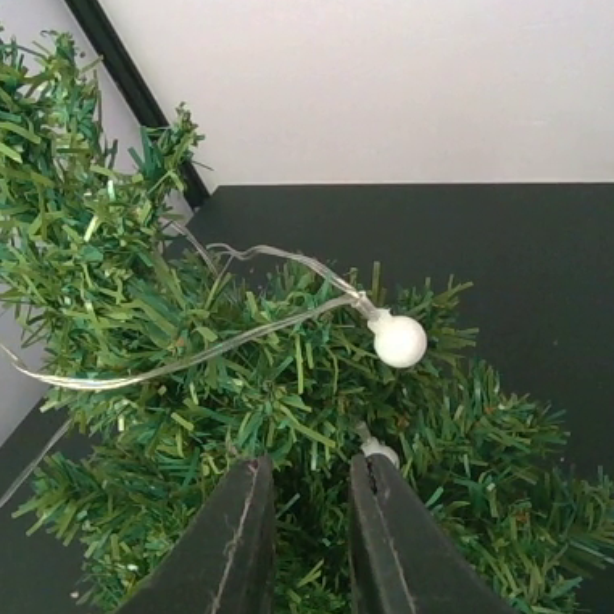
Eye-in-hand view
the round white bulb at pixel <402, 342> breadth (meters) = 0.018
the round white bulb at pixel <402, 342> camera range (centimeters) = 18.4
